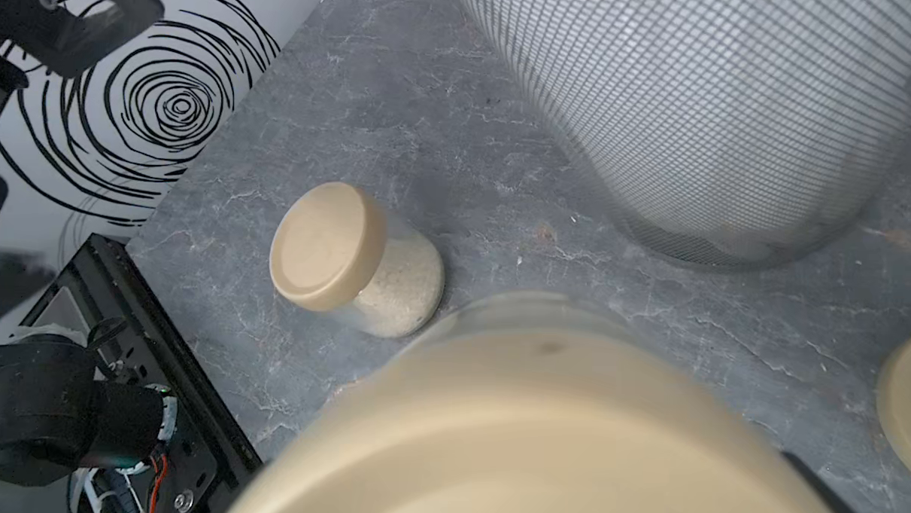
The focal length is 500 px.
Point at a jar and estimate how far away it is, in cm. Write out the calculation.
Pixel: (356, 264)
Edges: (283, 217), (431, 316)
Span in the image = √((431 - 283)² + (316 - 217)²) = 178 px
Real span ≈ 12.7 cm
Distance = focal length · real span / span in the image = 500 · 12.7 / 178 = 35.7 cm
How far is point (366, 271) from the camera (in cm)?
33.2
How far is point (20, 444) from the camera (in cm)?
35.0
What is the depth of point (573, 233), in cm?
39.9
